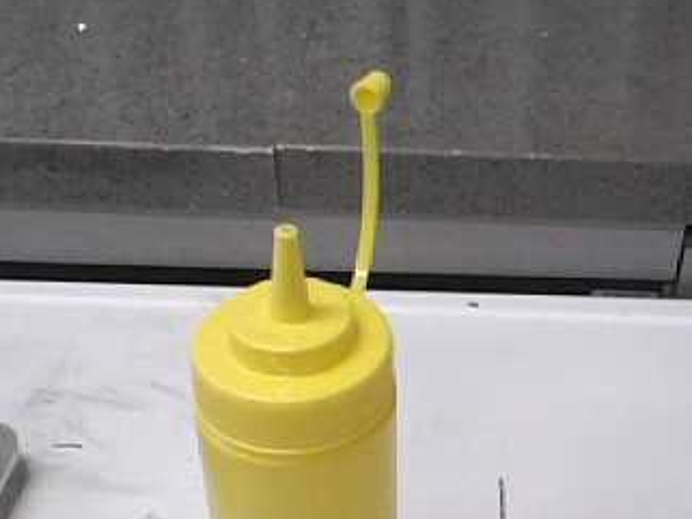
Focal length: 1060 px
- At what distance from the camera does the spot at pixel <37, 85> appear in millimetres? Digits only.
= 623
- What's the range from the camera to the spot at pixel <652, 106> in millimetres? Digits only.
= 590
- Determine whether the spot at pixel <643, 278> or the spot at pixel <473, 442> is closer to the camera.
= spot at pixel <473, 442>
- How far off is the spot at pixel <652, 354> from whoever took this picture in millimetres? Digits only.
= 557
